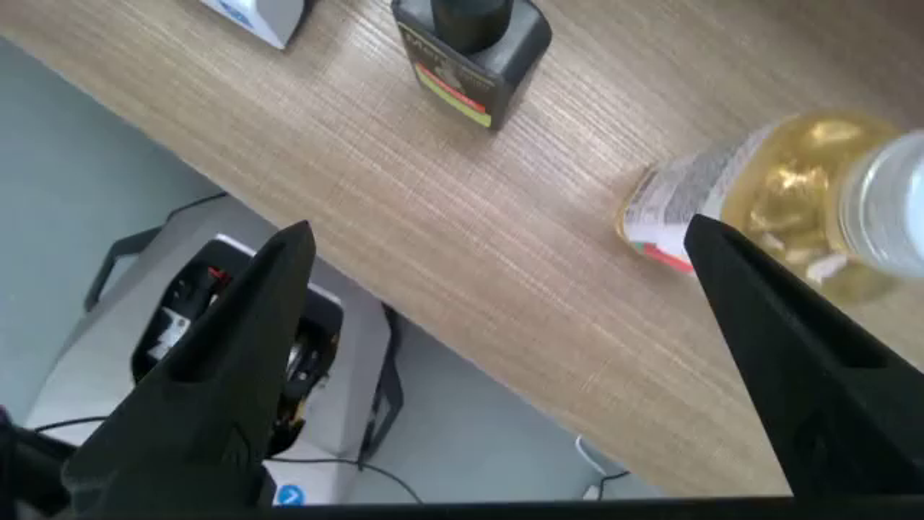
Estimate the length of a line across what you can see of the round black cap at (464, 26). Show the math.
True size ~ 2.7 cm
Edge pixels: (435, 26), (507, 26)
Apparent size = 507 - 435 = 72 px
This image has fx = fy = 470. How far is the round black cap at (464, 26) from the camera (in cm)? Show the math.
Distance from the camera = focal length * true size / apparent size = 470 * 2.7 / 72 = 17.6 cm
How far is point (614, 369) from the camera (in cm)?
29.8
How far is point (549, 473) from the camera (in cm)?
105.8
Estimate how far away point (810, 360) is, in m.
0.076
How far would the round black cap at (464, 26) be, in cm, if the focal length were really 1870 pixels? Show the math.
Distance from the camera = focal length * true size / apparent size = 1870 * 2.7 / 72 = 70.1 cm
